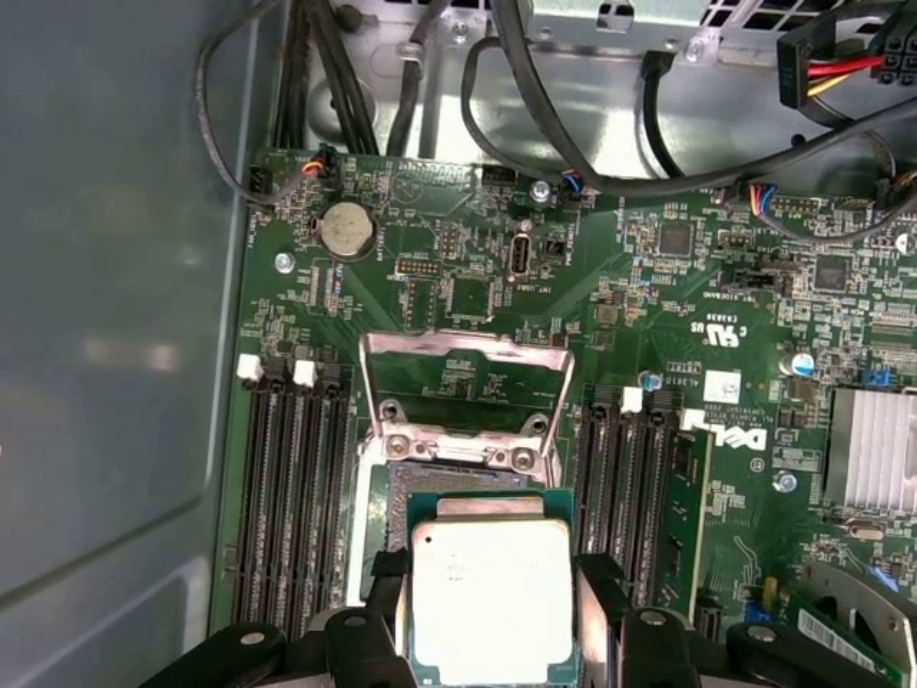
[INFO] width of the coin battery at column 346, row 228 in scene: 2.3 cm
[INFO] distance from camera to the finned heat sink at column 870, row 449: 19.8 cm
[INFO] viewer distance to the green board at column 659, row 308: 21.1 cm
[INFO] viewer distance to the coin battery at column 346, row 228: 21.2 cm
